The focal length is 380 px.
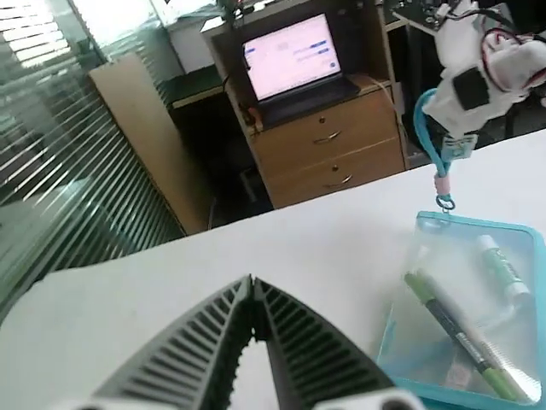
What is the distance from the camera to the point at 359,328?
0.37 meters

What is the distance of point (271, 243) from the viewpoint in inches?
20.79

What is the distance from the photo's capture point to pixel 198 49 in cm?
231.0

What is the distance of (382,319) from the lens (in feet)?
1.21

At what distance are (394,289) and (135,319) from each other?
1.104 feet

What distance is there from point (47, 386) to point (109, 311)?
0.376 feet

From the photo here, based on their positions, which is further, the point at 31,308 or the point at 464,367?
the point at 31,308

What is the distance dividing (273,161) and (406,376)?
128.7 centimetres

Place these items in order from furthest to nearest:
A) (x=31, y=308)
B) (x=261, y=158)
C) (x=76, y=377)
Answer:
(x=261, y=158) → (x=31, y=308) → (x=76, y=377)

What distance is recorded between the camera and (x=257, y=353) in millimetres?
398

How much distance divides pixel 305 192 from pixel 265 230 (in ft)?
3.66

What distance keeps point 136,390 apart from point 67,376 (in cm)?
48.9

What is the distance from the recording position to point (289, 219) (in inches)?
21.98

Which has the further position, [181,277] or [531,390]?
[181,277]

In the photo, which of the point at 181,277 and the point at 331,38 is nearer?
the point at 181,277

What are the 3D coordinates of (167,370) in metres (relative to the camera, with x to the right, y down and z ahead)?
(-0.024, 0.037, 0.087)

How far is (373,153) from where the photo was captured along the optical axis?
157.7 centimetres

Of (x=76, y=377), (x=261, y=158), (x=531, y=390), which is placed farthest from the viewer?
(x=261, y=158)

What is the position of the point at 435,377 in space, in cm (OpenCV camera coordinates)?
(13.1, 13.8, 31.2)

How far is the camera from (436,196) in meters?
0.47

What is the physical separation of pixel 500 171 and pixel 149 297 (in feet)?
1.59

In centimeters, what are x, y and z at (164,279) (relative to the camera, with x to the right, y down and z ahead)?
(-15.8, 10.6, 56.2)

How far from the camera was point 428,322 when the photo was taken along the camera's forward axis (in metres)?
0.35
